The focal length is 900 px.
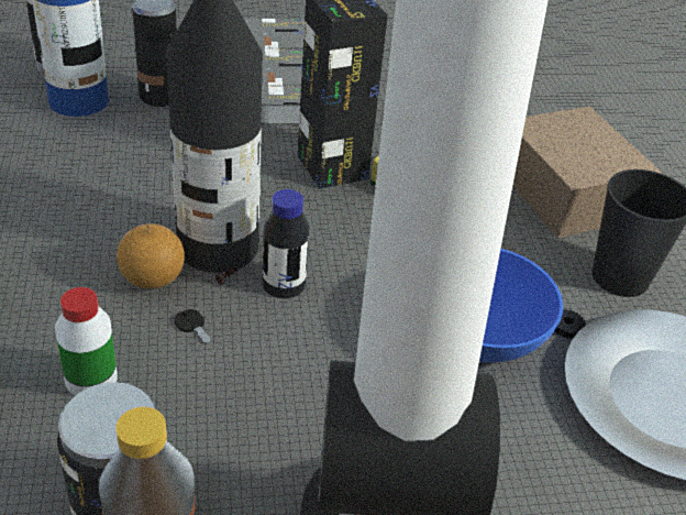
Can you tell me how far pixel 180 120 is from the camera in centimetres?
83.8

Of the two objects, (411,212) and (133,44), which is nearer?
(411,212)

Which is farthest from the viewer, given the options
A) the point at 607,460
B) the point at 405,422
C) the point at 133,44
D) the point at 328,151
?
the point at 133,44

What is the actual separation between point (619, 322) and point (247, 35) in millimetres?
465

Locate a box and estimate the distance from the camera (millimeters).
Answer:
(572,167), 1025 millimeters

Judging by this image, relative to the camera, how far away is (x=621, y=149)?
106.3 cm

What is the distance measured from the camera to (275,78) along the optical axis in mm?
1201

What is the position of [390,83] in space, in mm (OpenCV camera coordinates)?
(27, -98, 510)

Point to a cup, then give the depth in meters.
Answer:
[638,236], 0.904 meters

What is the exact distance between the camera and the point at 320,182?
3.496ft

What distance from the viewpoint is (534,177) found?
1057 millimetres

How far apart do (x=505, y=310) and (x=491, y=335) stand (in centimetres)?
3.7

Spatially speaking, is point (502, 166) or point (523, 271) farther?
point (523, 271)

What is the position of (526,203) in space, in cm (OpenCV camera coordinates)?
(22.0, -6.5, 108.4)

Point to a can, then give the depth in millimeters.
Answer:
(153, 46), 1121 millimeters

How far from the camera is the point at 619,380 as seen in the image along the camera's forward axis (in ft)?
2.857

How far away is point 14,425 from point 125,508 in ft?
0.850

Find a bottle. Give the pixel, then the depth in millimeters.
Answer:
(85, 341), 765 millimeters

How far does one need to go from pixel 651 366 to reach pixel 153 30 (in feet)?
2.284

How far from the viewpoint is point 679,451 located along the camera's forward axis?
80.6cm

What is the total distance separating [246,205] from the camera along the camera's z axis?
908 mm
